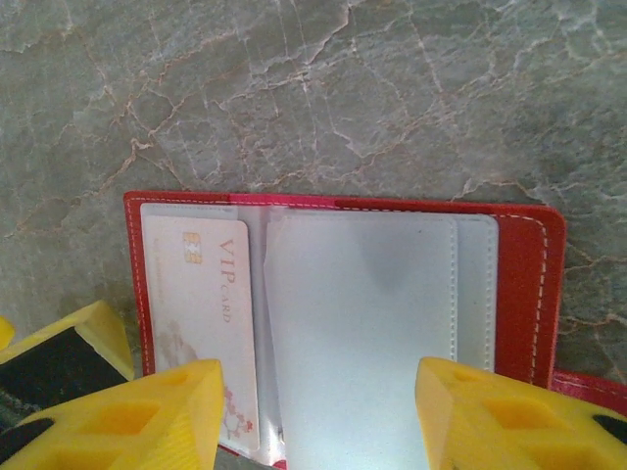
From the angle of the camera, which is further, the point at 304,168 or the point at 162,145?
the point at 162,145

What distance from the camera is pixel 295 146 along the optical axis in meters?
0.122

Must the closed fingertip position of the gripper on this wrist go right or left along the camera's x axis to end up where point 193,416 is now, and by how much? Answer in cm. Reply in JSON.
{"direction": "left", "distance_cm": 2.5}

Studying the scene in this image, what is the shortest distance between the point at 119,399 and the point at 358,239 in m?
0.070

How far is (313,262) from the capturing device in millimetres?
120

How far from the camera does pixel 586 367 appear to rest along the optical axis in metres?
0.092

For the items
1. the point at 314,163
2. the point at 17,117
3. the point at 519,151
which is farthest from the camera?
the point at 17,117

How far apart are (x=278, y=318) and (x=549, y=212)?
86 millimetres

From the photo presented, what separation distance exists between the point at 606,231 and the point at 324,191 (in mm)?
73

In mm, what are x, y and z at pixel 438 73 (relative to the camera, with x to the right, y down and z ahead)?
(31, -40, 97)

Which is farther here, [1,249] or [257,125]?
[1,249]

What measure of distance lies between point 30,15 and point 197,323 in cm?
17.3

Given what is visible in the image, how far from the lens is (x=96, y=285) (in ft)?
0.646

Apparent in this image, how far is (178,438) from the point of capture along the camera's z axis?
0.067 meters

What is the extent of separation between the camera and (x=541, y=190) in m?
0.090

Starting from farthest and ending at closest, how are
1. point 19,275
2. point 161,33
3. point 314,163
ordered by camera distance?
point 19,275
point 161,33
point 314,163

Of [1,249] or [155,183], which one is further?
[1,249]

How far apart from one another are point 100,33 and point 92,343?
0.425 feet

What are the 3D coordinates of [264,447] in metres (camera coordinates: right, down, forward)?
(-0.020, 0.082, 0.144)

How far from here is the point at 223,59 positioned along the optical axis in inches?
5.16

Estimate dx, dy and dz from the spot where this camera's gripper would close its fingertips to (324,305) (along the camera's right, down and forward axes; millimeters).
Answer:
(2, -12, 27)

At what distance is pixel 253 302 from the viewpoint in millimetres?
135

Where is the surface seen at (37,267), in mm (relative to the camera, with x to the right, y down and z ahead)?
(-168, 22, 228)

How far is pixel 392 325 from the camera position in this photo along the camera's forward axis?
11.2cm

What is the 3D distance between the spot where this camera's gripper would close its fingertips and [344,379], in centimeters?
3.1

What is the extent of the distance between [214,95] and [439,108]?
8.0 cm

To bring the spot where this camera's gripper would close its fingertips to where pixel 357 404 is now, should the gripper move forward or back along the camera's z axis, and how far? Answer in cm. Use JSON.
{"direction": "forward", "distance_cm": 2.8}
